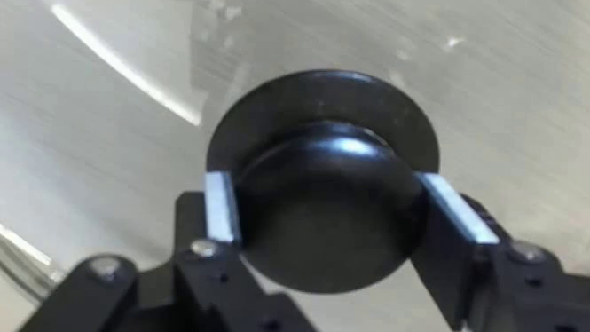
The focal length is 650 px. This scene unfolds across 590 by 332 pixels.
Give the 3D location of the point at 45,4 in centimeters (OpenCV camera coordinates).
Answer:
(-11.0, -7.2, 27.4)

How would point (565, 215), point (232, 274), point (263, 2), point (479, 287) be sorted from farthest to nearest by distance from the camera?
point (565, 215) > point (263, 2) > point (479, 287) > point (232, 274)

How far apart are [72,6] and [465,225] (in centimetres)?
20.4

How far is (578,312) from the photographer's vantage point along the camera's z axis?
4.26 inches

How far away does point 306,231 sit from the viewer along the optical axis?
165 millimetres

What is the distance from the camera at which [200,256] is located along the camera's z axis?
123mm

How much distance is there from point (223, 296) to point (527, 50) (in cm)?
22.8

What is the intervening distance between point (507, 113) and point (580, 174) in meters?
0.05

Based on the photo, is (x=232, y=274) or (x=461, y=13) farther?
(x=461, y=13)

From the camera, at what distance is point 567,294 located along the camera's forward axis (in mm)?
118

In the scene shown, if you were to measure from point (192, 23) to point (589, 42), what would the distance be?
168 mm

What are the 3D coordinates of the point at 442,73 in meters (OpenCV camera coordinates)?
(0.064, -0.041, 0.299)

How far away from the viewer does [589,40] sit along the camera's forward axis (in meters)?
0.29

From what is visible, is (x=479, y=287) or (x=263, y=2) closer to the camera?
(x=479, y=287)

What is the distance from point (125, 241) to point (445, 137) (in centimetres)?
17.6

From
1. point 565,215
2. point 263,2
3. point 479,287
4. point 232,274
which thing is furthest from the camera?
point 565,215

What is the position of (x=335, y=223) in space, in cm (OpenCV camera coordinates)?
(1.0, 1.4, 16.4)

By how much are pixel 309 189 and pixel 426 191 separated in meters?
0.03

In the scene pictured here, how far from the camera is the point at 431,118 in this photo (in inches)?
12.30

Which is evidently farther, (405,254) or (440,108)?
(440,108)

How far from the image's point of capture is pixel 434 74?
0.982ft

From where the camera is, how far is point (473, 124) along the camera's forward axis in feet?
1.03

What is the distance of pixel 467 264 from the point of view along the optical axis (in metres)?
0.14
